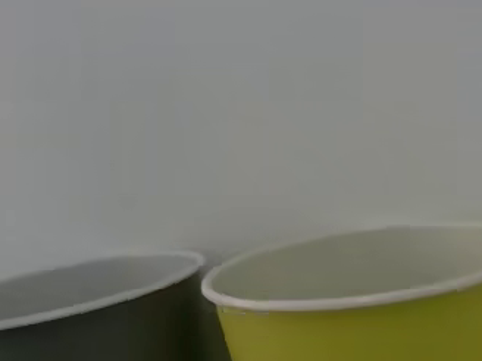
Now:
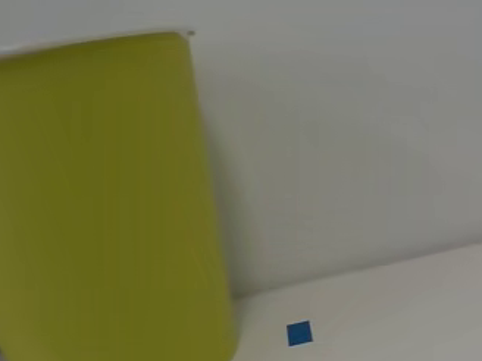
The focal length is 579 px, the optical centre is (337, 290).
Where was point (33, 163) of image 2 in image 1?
out of view
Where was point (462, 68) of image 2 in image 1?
out of view
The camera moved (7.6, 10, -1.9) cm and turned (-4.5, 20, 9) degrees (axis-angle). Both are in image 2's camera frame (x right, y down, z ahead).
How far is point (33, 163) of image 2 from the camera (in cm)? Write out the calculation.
Match in image 1: out of view, so can't triangulate
Estimated depth ~ 30.4 cm
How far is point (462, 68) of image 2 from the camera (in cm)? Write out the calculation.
Match in image 1: out of view, so can't triangulate
Estimated depth ~ 50.2 cm
